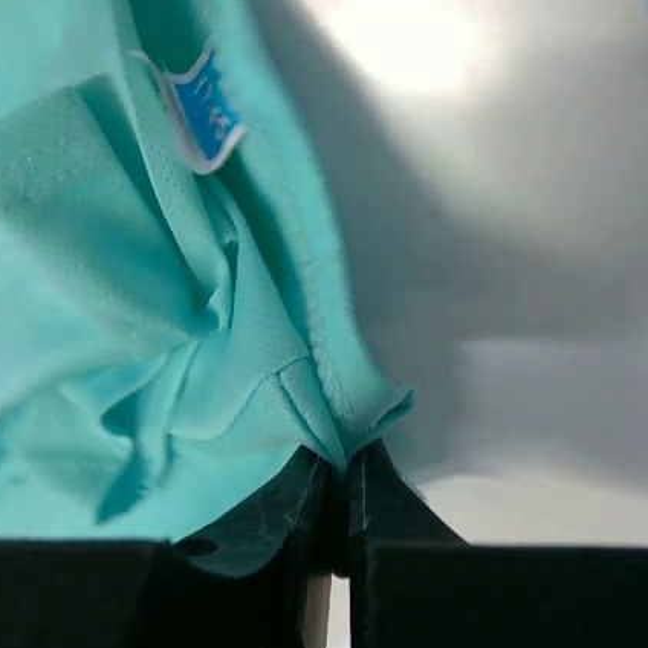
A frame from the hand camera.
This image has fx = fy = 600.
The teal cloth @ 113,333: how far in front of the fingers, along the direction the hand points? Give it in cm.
approximately 1.9 centimeters
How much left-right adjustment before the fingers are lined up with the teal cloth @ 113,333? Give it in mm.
56 millimeters left
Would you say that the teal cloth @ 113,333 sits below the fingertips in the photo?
no
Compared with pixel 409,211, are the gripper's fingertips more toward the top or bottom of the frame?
bottom
